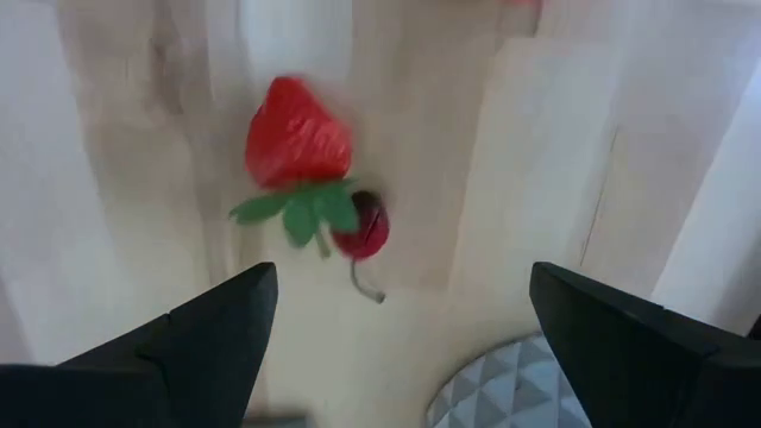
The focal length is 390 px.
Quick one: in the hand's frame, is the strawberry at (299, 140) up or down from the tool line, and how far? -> Up by 3.6 cm.
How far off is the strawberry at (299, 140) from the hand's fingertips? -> 5.1 cm.
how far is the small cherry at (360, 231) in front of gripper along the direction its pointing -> 2.8 cm.
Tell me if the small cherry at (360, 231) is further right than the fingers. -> No.
